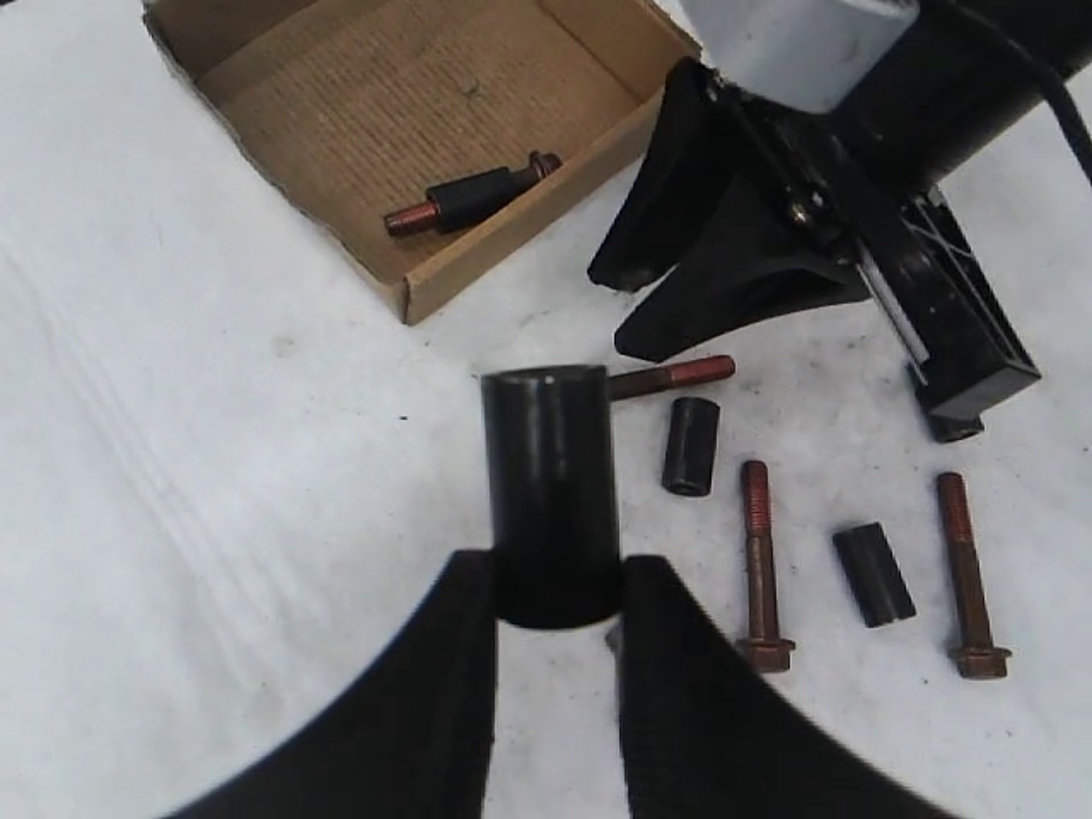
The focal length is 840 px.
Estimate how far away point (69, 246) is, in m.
0.318
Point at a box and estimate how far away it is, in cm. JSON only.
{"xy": [468, 261], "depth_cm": 30.5}
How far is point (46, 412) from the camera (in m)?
0.295
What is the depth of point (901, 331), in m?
0.188
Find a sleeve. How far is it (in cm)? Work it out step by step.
Pixel: (550, 495)
Edges: (545, 368), (560, 628)
Span in pixels = √((560 - 545)² + (628 - 368)²) = 260 px
Real span ≈ 3.4 cm
Depth = focal length × real span / span in pixels = 840 × 3.4 / 260 = 11.0 cm
